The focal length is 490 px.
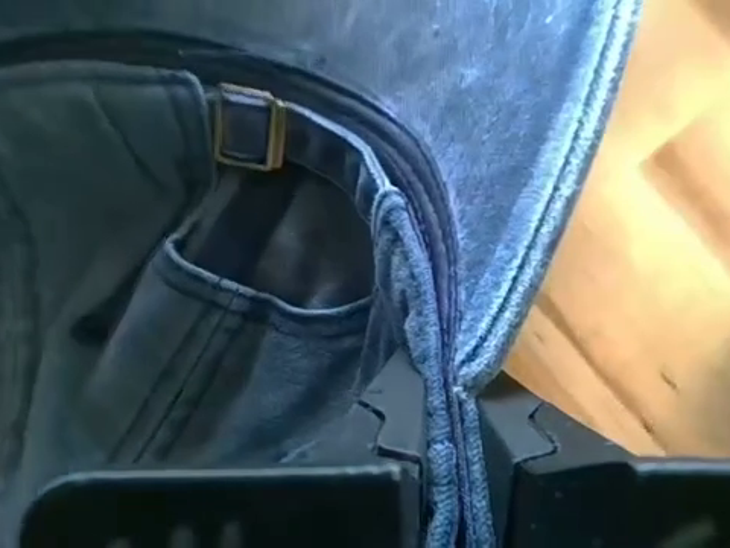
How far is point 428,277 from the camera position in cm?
10.6

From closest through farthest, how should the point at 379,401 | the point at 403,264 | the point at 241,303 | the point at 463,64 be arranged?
1. the point at 379,401
2. the point at 403,264
3. the point at 463,64
4. the point at 241,303

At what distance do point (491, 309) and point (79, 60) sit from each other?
0.145 meters

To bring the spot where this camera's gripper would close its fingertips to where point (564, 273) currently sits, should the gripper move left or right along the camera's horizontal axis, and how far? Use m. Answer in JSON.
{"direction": "right", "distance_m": 0.043}

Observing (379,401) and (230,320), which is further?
(230,320)

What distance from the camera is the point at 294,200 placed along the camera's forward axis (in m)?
0.153

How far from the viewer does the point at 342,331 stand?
14.8 centimetres

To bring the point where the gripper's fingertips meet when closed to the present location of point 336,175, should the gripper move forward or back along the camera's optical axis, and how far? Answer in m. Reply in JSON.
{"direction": "forward", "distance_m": 0.039}

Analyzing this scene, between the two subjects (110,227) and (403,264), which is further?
(110,227)

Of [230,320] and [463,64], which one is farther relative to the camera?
[230,320]

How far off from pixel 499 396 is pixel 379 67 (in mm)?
106

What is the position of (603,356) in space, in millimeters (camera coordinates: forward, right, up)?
(142, 71, -25)

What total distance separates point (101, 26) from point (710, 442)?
22.1 cm

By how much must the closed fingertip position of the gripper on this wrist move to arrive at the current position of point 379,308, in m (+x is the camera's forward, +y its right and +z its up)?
(0.034, -0.012, 0.009)

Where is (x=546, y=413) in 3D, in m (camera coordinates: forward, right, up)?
(0.069, 0.026, -0.020)

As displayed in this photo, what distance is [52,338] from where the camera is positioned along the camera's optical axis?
16.5 centimetres

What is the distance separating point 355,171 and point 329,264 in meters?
0.029

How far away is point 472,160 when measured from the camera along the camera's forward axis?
0.118 m

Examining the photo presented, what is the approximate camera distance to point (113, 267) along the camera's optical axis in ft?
0.532

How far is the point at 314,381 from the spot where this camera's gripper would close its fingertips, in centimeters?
5.4

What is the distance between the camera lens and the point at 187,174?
157mm

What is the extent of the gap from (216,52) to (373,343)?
0.099 metres

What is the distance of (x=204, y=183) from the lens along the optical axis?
0.156 m

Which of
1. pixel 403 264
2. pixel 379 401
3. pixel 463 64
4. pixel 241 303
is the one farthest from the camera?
pixel 241 303

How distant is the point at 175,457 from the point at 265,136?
4.04 inches

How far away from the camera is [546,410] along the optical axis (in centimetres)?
7.0

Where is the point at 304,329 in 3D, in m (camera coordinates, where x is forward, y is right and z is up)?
(0.151, -0.018, -0.017)
